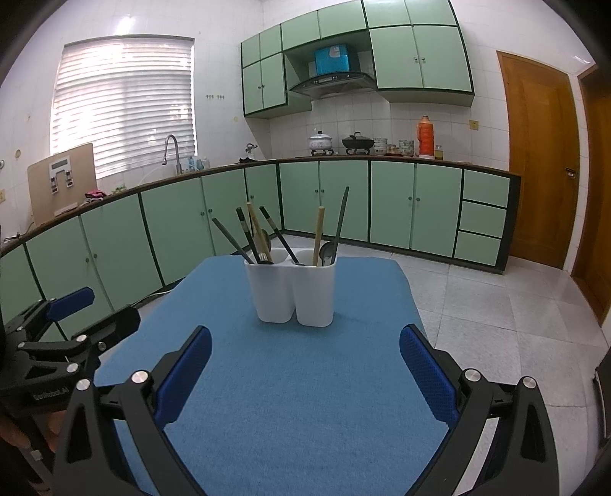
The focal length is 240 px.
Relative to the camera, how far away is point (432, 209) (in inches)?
60.17

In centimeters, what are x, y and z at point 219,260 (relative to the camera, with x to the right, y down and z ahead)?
(-26.7, 0.0, 69.0)

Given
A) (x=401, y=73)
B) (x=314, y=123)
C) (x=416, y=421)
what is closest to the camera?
(x=416, y=421)

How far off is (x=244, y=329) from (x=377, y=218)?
5.416 ft

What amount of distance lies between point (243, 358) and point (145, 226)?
1.37m

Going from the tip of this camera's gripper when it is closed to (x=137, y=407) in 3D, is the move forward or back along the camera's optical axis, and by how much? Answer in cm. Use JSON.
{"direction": "back", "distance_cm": 8.0}

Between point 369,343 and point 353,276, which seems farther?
point 353,276

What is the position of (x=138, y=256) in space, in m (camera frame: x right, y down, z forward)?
(-1.097, -0.022, 1.258)

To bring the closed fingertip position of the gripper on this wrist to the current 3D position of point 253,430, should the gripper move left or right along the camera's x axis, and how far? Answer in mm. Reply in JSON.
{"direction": "left", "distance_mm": 65}

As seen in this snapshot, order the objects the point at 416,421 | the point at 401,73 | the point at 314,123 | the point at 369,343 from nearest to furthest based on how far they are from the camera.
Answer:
the point at 416,421 < the point at 369,343 < the point at 401,73 < the point at 314,123

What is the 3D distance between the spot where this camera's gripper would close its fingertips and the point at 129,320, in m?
0.11

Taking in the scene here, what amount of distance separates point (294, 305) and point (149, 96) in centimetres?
224.1

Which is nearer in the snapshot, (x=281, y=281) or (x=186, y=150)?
(x=281, y=281)

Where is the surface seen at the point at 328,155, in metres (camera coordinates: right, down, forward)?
(0.208, -0.944, 1.957)

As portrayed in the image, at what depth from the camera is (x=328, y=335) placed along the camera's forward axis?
15.01 inches

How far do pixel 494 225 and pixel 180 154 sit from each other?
8.783 ft

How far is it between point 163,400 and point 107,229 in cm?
153.1

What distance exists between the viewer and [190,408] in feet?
0.81

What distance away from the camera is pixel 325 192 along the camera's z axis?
200.6 centimetres

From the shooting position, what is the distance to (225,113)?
2.06 meters

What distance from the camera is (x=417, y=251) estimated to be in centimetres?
173.5

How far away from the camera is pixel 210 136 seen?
2.02 meters

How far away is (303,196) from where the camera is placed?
215.9 cm

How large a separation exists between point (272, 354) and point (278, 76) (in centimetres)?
250.3

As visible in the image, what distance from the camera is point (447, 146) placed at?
1663mm

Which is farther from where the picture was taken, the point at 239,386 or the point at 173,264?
the point at 173,264

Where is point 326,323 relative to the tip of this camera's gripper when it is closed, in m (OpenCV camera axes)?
(0.035, 0.075, 0.274)
